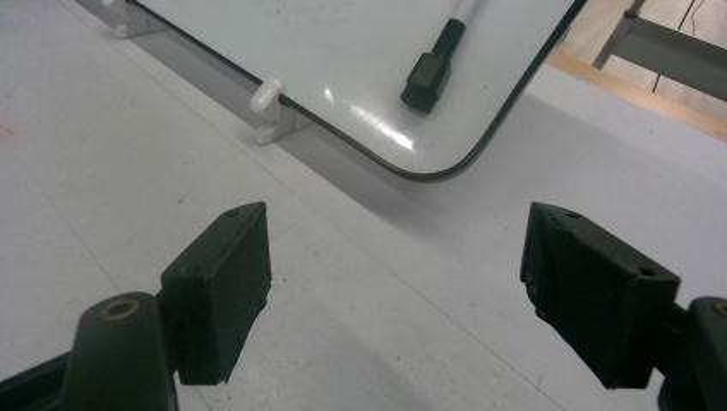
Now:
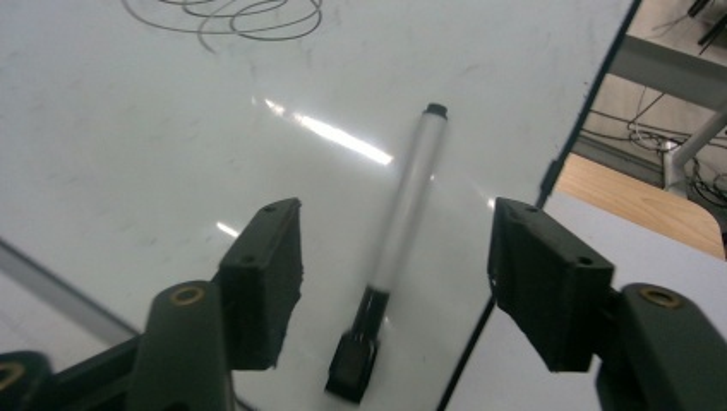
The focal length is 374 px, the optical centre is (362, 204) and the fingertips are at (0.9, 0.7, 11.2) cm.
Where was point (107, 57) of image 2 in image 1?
out of view
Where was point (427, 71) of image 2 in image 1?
out of view
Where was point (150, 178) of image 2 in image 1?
out of view
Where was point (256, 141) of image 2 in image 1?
out of view
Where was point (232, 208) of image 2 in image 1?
out of view
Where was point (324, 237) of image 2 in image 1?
out of view
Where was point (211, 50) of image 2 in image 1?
out of view
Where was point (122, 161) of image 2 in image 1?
out of view
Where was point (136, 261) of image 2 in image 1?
[261, 27]
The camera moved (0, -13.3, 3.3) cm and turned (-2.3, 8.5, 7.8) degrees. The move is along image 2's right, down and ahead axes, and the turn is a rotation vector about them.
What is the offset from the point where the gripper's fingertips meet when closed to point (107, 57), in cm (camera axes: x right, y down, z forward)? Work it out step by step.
Same point in image 1: out of view, so can't triangulate
Estimated depth: about 19.0 cm
Right of the camera: about -13.1 cm
Down from the camera: about -7.6 cm
Offset = (right, down, depth) - fingertips = (-13.1, -7.6, 19.0) - (0.9, 0.7, 11.2) = (-14.0, -8.3, 7.8) cm
Between the fingers? no
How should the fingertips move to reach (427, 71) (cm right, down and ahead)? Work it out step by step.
Same point in image 1: out of view, so can't triangulate
Estimated depth: about 15.5 cm
Right of the camera = (x - centre x) * depth / focal length = (427 - 362) * 15.5 / 374 = 2.7 cm
Down from the camera = (y - centre y) * depth / focal length = (71 - 204) * 15.5 / 374 = -5.5 cm
Offset = (right, down, depth) - fingertips = (2.7, -5.5, 15.5) - (0.9, 0.7, 11.2) = (1.8, -6.2, 4.3) cm
Between the fingers? no
